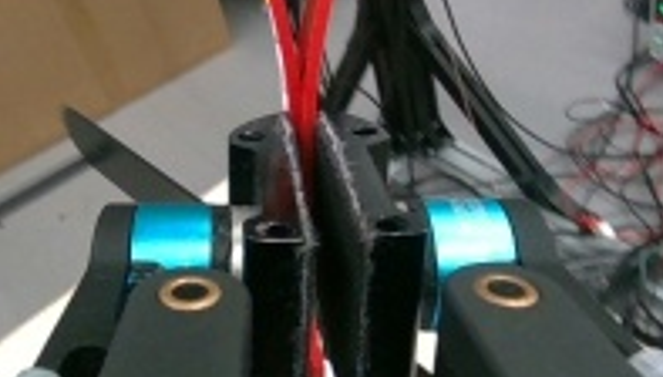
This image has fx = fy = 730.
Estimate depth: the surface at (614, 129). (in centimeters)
139.9 centimeters.
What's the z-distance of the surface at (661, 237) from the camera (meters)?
1.178 meters.
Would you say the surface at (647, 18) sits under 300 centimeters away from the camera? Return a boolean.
True
